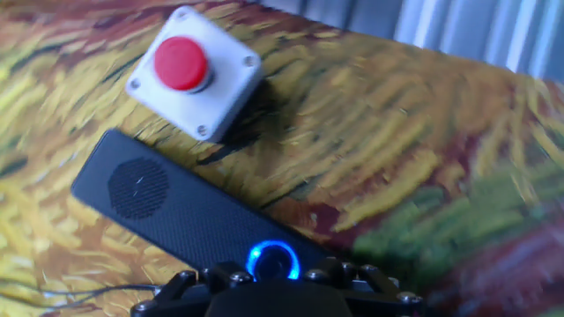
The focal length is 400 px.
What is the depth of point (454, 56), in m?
0.329
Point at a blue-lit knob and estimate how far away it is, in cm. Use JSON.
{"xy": [278, 252], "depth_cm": 27.8}
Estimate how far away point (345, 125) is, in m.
0.333
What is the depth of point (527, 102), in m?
0.324
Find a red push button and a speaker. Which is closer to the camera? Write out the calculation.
Red push button: pixel (181, 62), depth ≈ 24.5 cm
Speaker: pixel (139, 189), depth ≈ 28.7 cm
Depths: 24.5 < 28.7
Closer: red push button
